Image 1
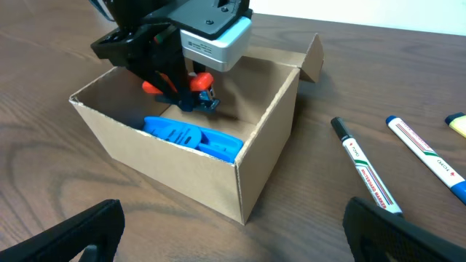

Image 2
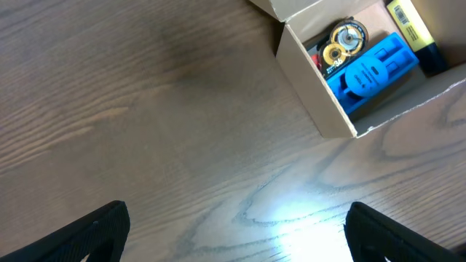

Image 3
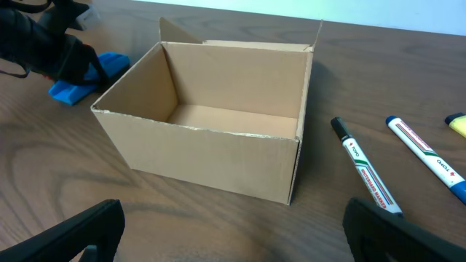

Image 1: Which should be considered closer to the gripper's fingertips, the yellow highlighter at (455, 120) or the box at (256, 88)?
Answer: box
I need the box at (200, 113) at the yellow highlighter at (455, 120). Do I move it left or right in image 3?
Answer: right
